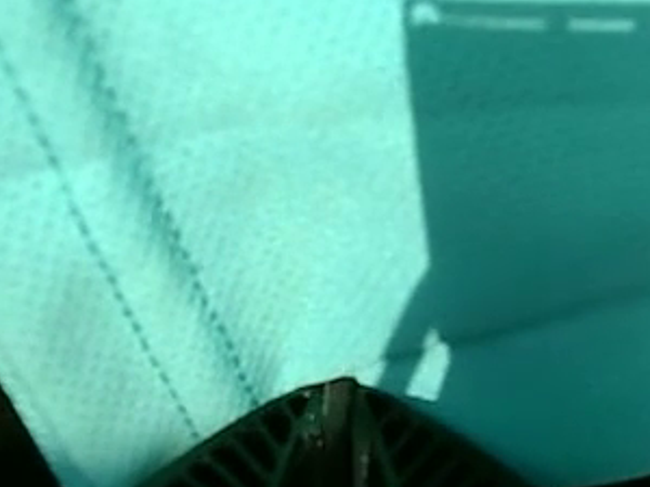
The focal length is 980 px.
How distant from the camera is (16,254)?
0.116 meters

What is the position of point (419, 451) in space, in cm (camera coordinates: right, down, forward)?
(1.1, 2.3, 11.0)

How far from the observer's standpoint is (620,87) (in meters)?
0.113

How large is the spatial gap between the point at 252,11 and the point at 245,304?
0.117ft

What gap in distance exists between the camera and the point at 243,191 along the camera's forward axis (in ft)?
0.385

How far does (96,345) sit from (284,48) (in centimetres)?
4.2

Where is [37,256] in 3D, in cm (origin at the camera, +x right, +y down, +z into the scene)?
(-3.2, 0.1, 11.6)

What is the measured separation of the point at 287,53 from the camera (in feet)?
0.364

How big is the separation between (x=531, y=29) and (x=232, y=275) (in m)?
0.046

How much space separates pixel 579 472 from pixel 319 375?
0.038m

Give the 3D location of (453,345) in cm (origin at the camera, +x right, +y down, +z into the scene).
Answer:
(1.7, 1.4, 13.1)

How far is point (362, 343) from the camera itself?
0.418 ft

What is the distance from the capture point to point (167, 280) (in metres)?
0.120

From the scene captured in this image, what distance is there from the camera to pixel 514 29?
4.37 inches

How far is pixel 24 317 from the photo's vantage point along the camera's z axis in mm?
119

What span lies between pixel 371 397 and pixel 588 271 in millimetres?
32

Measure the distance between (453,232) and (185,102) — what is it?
3.6 centimetres

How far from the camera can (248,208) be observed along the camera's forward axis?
11.8cm
